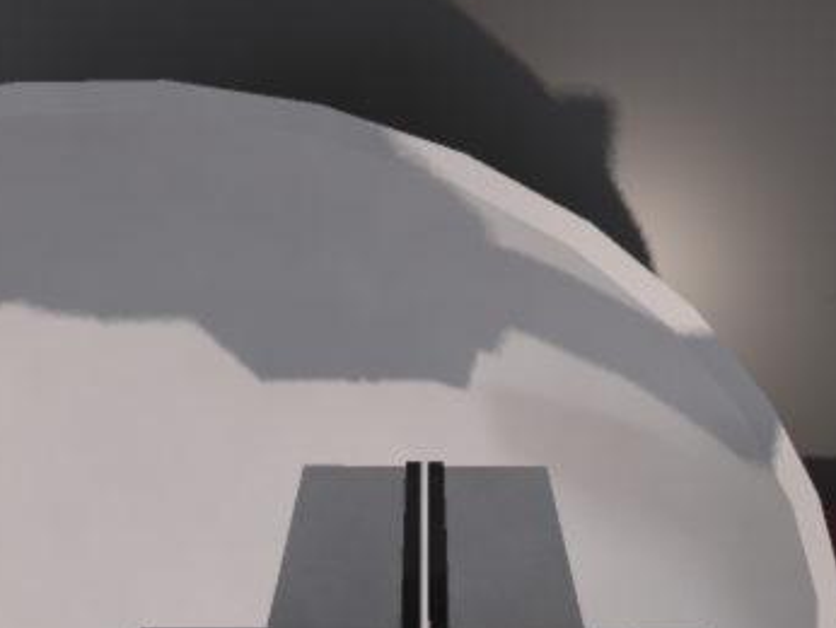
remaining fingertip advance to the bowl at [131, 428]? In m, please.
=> 0.026
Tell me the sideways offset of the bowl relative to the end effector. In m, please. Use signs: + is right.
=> -0.045
